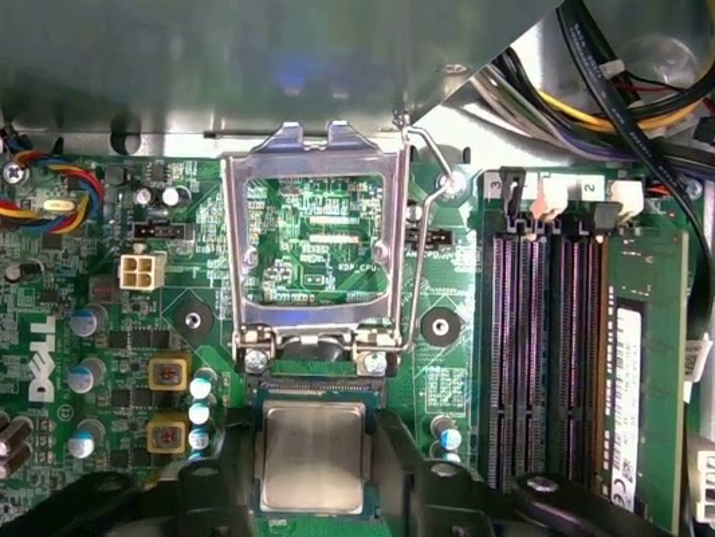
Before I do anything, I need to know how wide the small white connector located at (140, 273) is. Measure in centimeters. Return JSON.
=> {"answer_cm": 1.3}
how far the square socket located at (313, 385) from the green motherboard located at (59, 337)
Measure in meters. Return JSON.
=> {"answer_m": 0.078}
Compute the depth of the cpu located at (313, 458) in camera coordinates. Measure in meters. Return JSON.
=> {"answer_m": 0.151}
